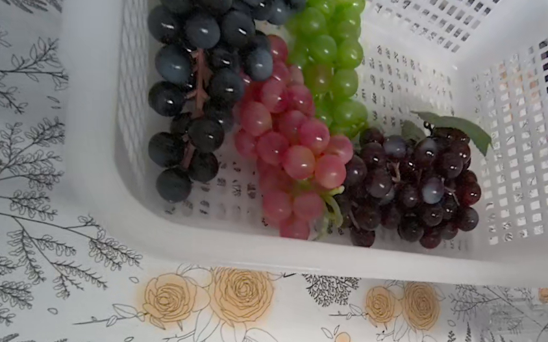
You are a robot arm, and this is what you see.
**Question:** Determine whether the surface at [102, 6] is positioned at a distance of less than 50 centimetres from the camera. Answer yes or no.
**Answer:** yes

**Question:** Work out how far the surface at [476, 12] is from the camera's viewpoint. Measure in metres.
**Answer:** It's roughly 0.390 metres from the lens.

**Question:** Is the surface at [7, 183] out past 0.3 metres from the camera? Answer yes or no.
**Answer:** no

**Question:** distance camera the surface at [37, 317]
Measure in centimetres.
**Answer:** The depth is 23.8 centimetres.

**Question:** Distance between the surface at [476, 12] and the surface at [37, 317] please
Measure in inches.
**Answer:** I'd say 15.3 inches.

